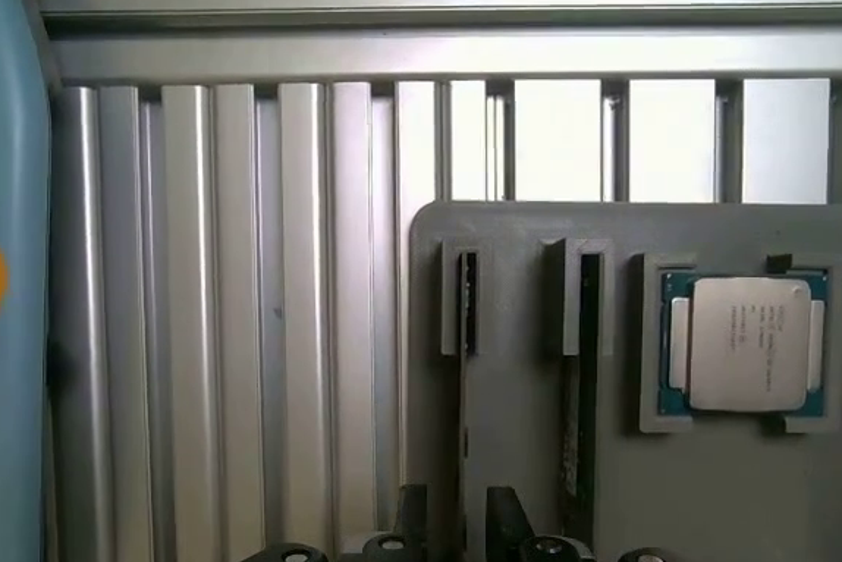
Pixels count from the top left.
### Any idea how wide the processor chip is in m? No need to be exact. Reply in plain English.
A gripper closing on the processor chip needs an opening of about 0.04 m.

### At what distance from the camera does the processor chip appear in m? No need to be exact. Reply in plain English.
The camera is separated from the processor chip by 0.18 m.

